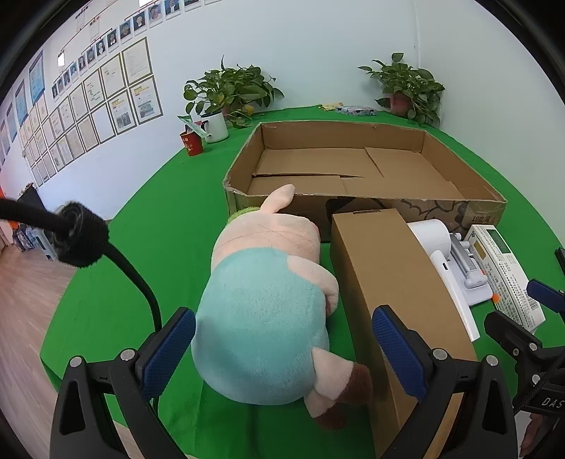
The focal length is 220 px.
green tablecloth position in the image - <152, 226>
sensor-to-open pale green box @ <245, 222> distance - not found
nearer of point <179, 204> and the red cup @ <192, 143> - point <179, 204>
